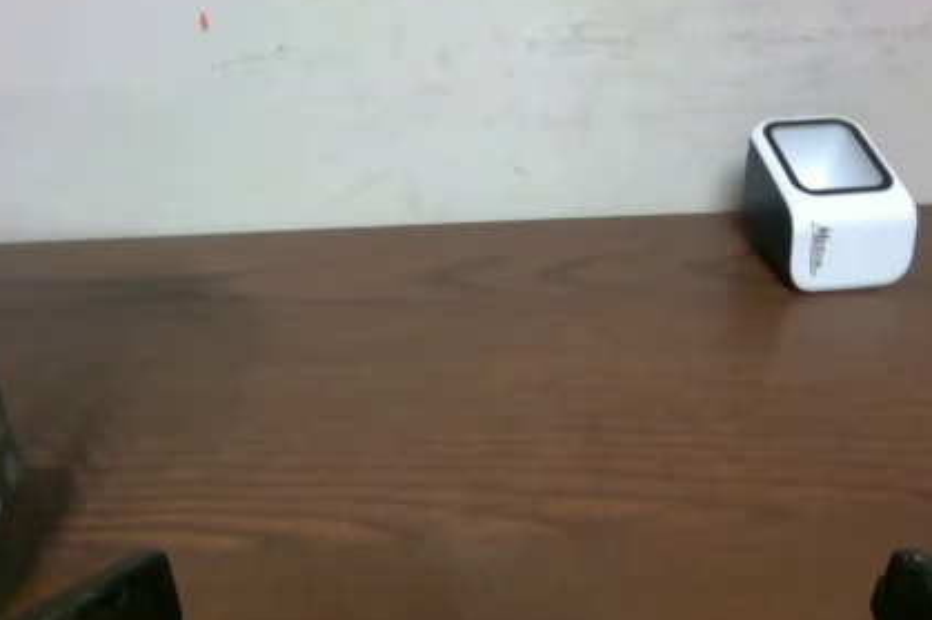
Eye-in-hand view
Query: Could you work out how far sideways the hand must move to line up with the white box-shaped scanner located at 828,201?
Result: Close to 203 millimetres right.
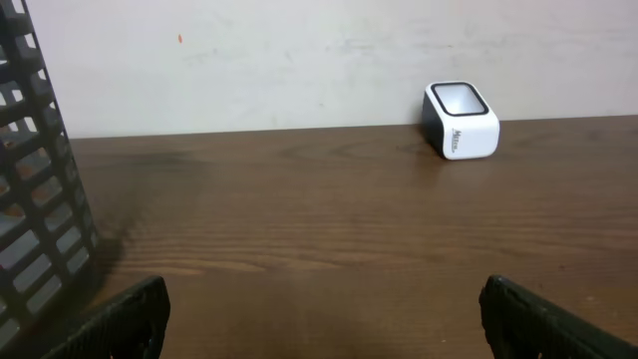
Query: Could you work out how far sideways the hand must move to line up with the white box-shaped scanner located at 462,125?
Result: Close to 205 millimetres right.
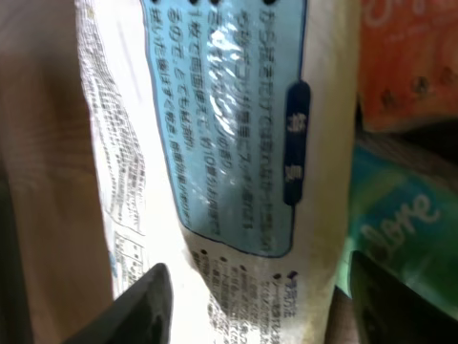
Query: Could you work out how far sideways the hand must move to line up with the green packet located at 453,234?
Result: Close to 51 millimetres right.
